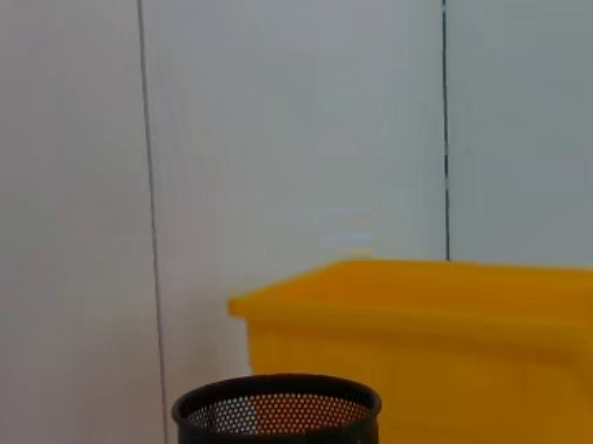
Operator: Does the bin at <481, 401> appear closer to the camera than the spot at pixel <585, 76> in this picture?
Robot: yes
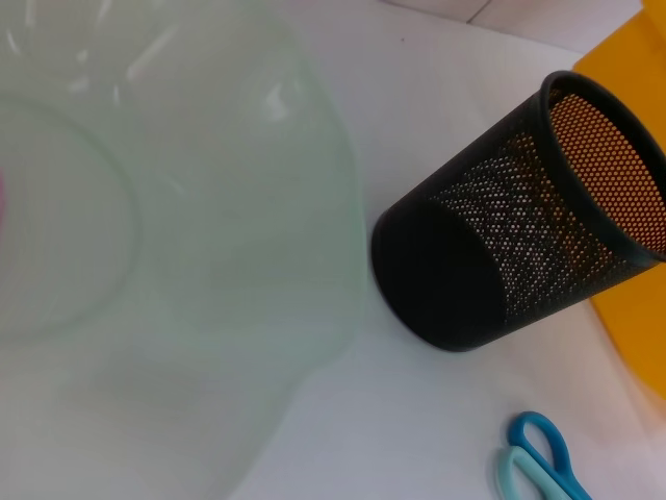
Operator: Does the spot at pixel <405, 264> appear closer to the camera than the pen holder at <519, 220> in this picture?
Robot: no
